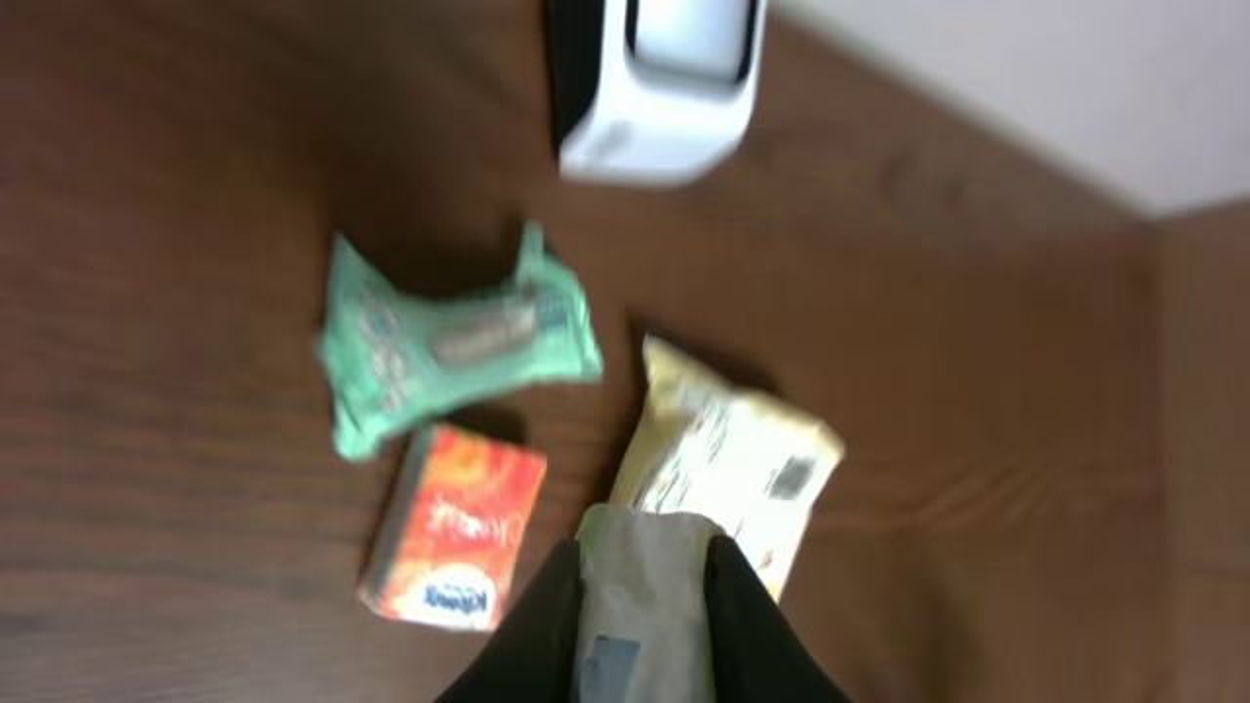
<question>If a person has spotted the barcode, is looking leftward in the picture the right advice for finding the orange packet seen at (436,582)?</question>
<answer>yes</answer>
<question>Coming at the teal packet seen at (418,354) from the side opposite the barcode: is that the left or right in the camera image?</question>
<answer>left</answer>
